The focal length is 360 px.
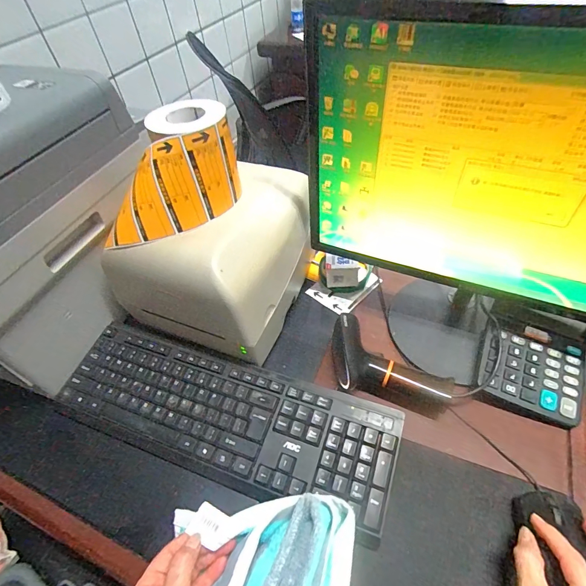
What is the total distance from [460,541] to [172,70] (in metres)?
1.31

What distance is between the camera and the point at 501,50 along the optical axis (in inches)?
10.85

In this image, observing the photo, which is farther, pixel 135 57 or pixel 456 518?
pixel 135 57

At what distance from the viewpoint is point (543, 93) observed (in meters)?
0.28

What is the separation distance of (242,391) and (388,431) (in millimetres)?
178

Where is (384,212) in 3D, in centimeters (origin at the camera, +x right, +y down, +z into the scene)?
(10.8, -9.5, 42.6)

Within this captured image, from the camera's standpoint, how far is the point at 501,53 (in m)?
0.28

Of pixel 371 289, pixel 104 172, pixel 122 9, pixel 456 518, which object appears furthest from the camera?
pixel 122 9

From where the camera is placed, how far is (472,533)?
1.193 feet

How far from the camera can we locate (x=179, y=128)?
0.37 metres

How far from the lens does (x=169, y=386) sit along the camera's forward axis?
1.517 ft

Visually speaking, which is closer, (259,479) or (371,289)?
(259,479)

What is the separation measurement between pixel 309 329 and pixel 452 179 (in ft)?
0.91

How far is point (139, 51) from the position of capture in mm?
990

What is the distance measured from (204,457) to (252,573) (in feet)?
0.43

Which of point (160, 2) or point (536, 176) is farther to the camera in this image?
point (160, 2)

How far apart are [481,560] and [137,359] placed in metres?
0.45

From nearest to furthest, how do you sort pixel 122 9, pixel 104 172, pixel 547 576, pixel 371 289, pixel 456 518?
pixel 547 576, pixel 456 518, pixel 104 172, pixel 371 289, pixel 122 9

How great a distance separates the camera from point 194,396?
45.0cm

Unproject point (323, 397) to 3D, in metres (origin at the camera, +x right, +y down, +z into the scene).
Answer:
(0.036, 0.124, 0.429)

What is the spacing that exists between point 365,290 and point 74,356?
0.43 metres

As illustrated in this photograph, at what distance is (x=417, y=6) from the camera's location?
279 mm

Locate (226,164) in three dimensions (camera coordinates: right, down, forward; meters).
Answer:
(-0.073, -0.141, 0.395)
